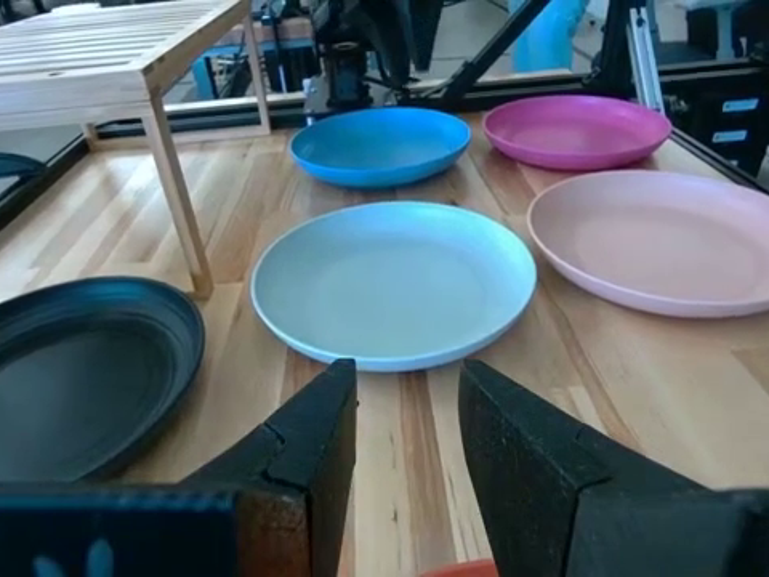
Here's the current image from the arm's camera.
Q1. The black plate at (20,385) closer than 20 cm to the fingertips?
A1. no

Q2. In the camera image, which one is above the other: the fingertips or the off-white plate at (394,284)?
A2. the off-white plate at (394,284)

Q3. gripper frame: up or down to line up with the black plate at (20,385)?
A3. down

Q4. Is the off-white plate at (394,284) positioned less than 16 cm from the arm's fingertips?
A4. no

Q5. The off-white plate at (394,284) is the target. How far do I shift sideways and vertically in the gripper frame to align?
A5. right by 0.9 cm, then down by 7.1 cm

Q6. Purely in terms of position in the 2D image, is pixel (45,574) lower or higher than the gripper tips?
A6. lower

